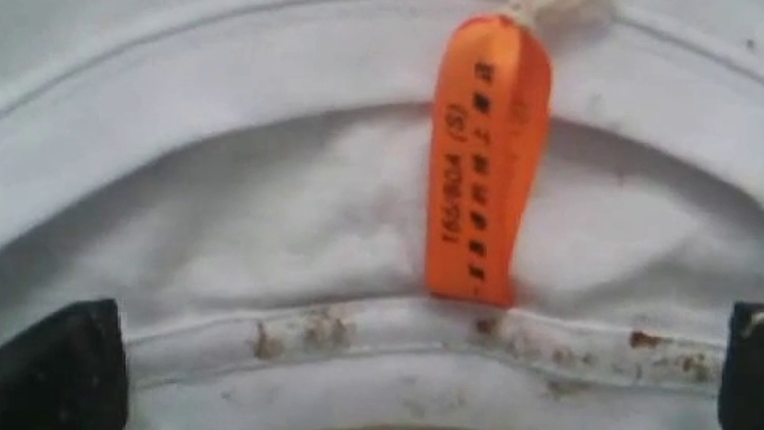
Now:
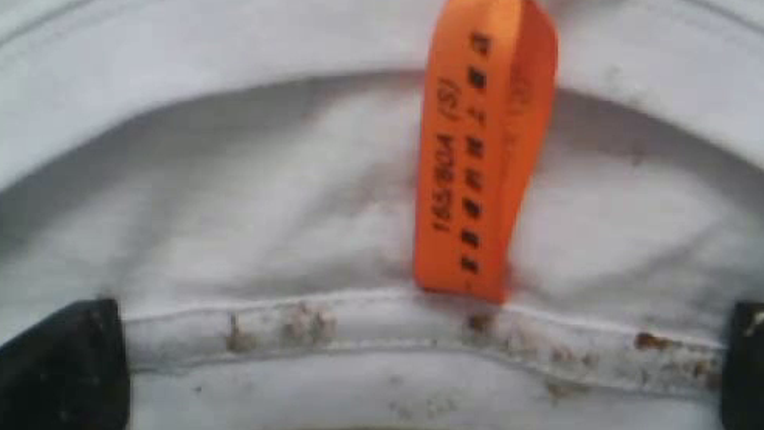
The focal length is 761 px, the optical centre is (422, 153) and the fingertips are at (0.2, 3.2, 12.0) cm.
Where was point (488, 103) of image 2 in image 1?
[493, 124]
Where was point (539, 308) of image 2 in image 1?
[541, 312]
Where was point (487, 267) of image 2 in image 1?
[493, 274]
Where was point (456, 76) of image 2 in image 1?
[463, 102]
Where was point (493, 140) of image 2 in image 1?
[497, 157]
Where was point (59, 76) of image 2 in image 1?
[101, 116]
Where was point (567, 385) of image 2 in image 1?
[569, 383]
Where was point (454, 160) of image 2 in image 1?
[462, 177]
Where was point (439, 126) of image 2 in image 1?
[448, 147]
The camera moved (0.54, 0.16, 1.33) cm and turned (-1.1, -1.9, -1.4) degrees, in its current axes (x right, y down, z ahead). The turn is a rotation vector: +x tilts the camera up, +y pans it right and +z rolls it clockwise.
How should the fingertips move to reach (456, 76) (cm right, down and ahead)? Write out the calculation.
In image 1: (463, 102)
Lens distortion: small
Without the rotation = (463, 102) rotated by (1.1, 1.9, 1.4) degrees = (490, 88)
Disparity in x = 490 - 456 = 34 px
Pixels from centre = 490 - 422 = 68 px
Depth = (focal length * move right - pixels from centre * move ahead) / disparity = (761 * 0.54 - 68 * 1.33) / 34 = (410.94 - 90.44) / 34 = 320.5 / 34 = 9.4 cm
Right of the camera = (x - centre x) * depth / focal length = (456 - 422) * 9.4 / 761 = 0.4 cm
Down from the camera = (y - centre y) * depth / focal length = (76 - 153) * 9.4 / 761 = -1.0 cm
From the fingertips = (right, down, depth) - fingertips = (0.4, -1.0, 9.4) - (0.2, 3.2, 12.0) = (0.2, -4.2, -2.6) cm
Between the fingers? no
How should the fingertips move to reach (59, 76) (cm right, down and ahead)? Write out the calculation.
In image 1: (101, 116)
Lens distortion: small
Without the rotation = (101, 116) rotated by (1.1, 1.9, 1.4) degrees = (131, 94)
Disparity in x = 131 - 59 = 72 px
Pixels from centre = 131 - 422 = -291 px
Depth = (focal length * move right - pixels from centre * move ahead) / disparity = (761 * 0.54 - (-291) * 1.33) / 72 = (410.94 - (-387.03)) / 72 = 797.97 / 72 = 11.1 cm
Right of the camera = (x - centre x) * depth / focal length = (59 - 422) * 11.1 / 761 = -5.3 cm
Down from the camera = (y - centre y) * depth / focal length = (76 - 153) * 11.1 / 761 = -1.1 cm
From the fingertips = (right, down, depth) - fingertips = (-5.3, -1.1, 11.1) - (0.2, 3.2, 12.0) = (-5.5, -4.3, -0.9) cm
Between the fingers? no
